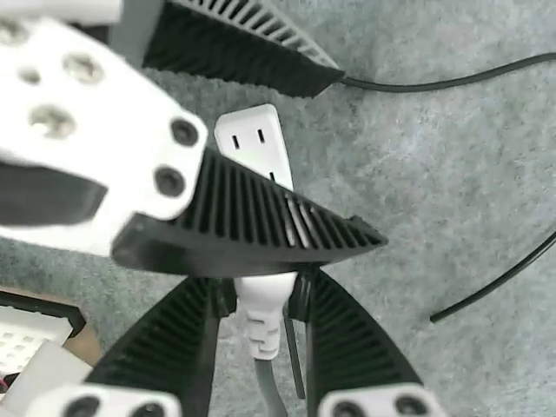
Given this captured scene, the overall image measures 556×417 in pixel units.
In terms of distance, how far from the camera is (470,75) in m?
0.190

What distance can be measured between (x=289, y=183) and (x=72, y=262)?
5.28 inches

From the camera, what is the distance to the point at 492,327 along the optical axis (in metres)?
0.251

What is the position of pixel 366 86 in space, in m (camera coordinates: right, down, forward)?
(0.038, -0.058, 0.187)

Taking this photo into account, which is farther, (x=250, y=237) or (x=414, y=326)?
(x=414, y=326)

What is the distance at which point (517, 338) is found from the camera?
0.839 ft

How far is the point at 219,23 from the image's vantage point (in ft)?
0.268

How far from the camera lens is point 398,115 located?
7.73 inches

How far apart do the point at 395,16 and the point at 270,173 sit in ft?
0.300

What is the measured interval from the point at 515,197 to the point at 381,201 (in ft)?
0.242

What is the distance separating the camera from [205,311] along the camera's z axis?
10.2 centimetres

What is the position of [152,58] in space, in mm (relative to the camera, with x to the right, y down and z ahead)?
(-30, -34, 88)

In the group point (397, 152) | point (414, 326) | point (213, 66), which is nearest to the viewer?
point (213, 66)

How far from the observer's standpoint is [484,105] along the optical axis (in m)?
0.196

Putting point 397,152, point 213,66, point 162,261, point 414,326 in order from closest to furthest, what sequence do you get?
point 162,261 → point 213,66 → point 397,152 → point 414,326

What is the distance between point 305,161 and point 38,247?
0.156 metres

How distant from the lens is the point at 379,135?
20.0cm

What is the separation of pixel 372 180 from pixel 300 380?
0.145m

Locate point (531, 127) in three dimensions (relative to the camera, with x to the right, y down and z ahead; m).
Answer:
(0.125, -0.042, 0.201)

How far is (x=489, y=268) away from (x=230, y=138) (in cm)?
17.0

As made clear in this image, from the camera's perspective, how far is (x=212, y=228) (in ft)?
0.205

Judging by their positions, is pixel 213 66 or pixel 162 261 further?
pixel 213 66

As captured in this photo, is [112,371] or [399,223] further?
[399,223]
